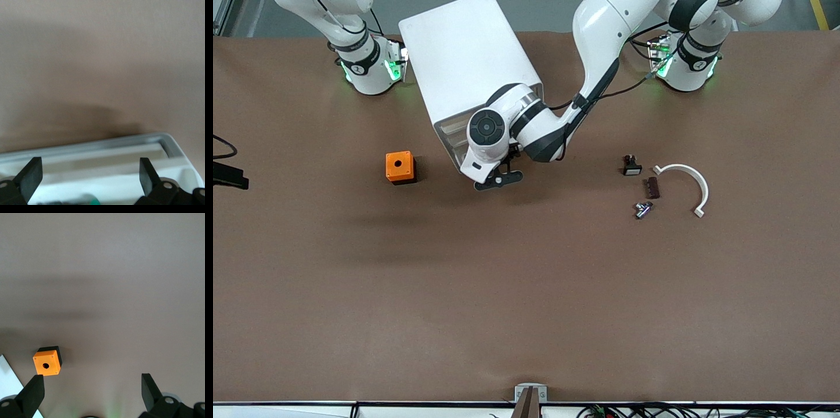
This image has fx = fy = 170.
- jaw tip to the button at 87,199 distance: 9 cm
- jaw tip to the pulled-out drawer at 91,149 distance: 7 cm
